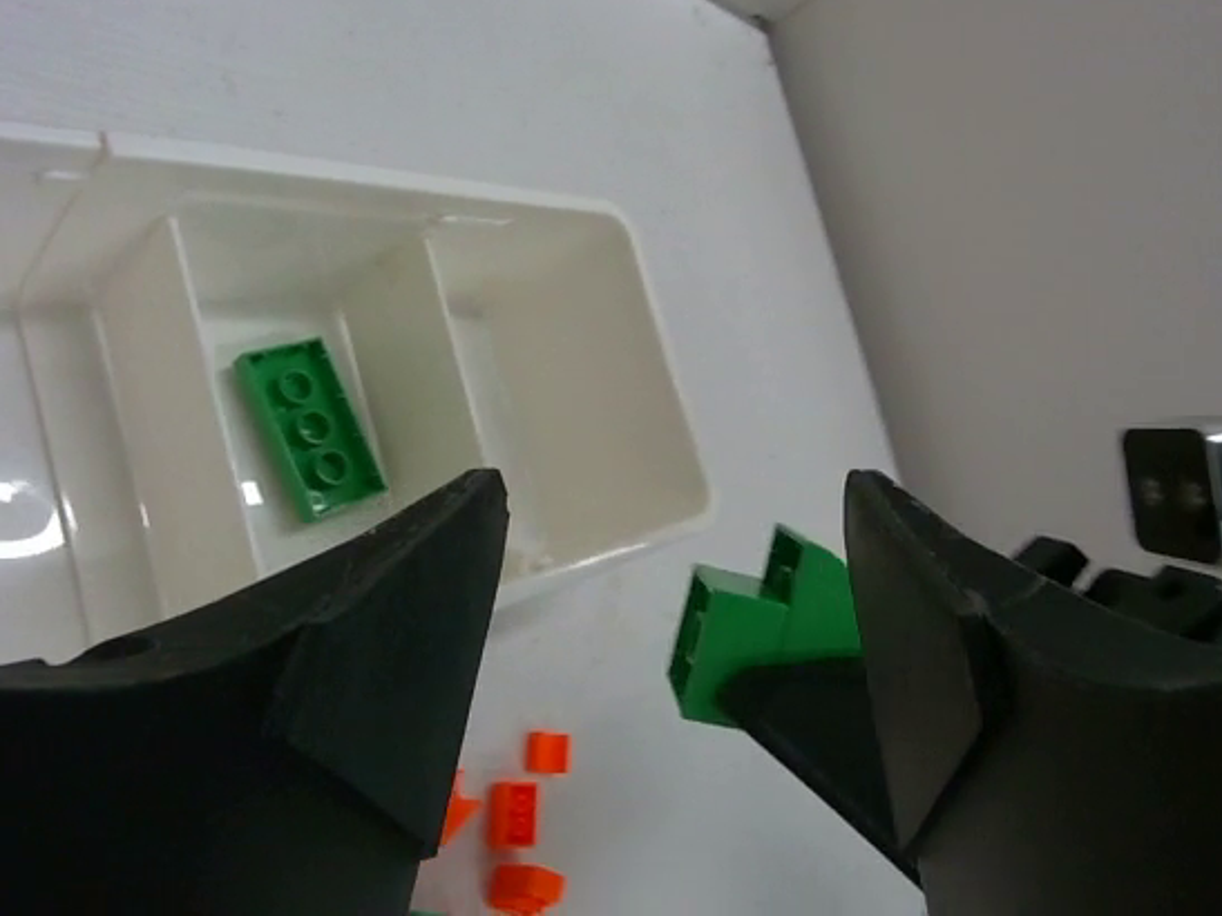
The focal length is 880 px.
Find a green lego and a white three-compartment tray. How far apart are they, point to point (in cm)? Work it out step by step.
Green lego: pixel (291, 385), depth: about 31.9 cm
White three-compartment tray: pixel (483, 318), depth: about 41.4 cm
Difference across the image: about 5.6 cm
Depth difference = 41.4 - 31.9 = 9.5 cm
Straight-line distance = sqrt(difference across the image^2 + depth difference^2) = sqrt(5.6^2 + 9.5^2) = 11.0 cm
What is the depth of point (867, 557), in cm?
13.0
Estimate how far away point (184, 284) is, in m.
0.244
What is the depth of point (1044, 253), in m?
0.692
